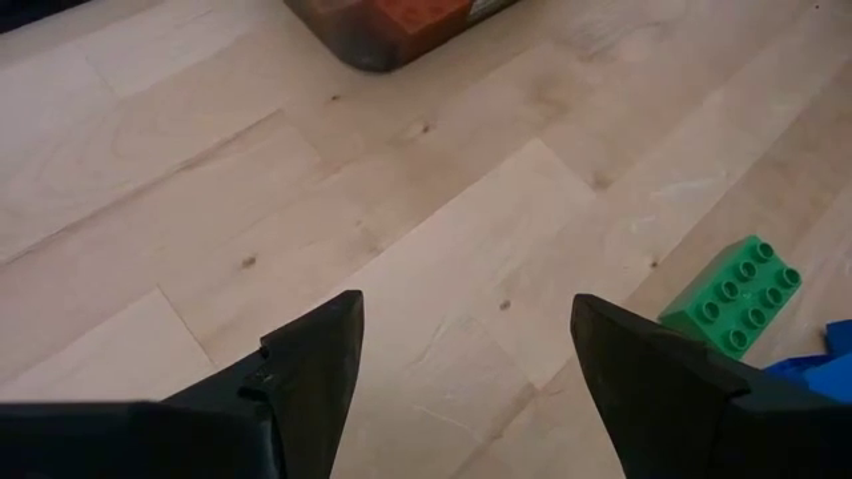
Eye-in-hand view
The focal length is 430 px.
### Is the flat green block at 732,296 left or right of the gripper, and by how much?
right 135mm

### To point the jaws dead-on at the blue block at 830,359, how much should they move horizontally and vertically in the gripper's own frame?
right 168mm, down 58mm

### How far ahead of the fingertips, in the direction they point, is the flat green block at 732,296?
about 88mm

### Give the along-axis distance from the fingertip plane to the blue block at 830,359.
about 66mm

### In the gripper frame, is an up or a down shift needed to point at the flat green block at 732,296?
down

